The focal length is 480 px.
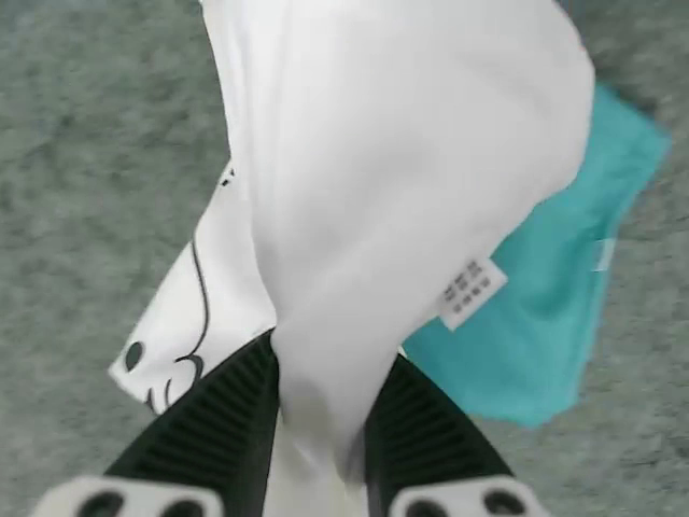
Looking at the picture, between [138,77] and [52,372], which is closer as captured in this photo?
[138,77]

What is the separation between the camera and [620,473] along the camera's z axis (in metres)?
0.271

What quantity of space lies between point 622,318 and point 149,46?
0.263 metres

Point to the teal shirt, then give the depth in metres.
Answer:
(538, 322), 0.215 metres

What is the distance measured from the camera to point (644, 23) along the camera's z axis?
221 millimetres

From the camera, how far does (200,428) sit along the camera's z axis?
90 mm

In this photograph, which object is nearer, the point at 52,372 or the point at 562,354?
the point at 562,354

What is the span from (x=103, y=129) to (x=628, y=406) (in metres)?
0.298

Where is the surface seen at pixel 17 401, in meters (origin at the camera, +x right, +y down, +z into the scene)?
(-0.170, 0.072, 0.245)

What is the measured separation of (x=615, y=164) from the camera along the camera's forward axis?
0.690ft

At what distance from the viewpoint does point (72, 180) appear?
22.5cm

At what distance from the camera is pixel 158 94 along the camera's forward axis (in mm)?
218

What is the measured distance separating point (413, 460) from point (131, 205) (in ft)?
0.631

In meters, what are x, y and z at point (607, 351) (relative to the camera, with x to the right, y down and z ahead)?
(0.132, 0.048, 0.255)

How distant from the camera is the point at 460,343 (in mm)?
223

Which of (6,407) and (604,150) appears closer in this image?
(604,150)

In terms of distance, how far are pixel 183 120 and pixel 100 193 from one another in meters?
0.052

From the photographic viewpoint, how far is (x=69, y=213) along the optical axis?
22.7 cm
